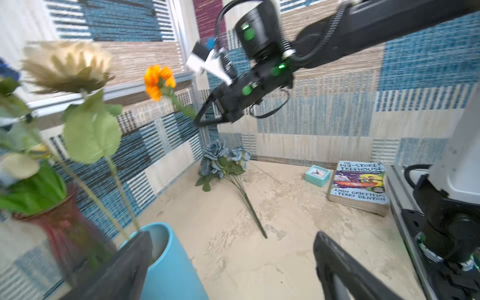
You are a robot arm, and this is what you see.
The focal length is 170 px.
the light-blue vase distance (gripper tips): 16.2 centimeters
